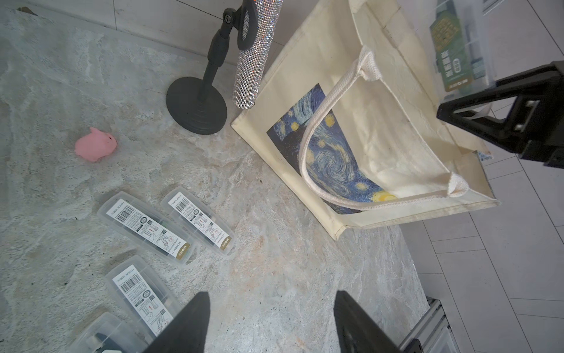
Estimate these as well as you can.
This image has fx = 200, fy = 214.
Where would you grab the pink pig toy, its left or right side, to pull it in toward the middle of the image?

right

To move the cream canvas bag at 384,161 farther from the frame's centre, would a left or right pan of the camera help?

left

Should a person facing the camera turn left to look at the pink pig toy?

no

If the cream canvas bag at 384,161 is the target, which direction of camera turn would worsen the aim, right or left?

left

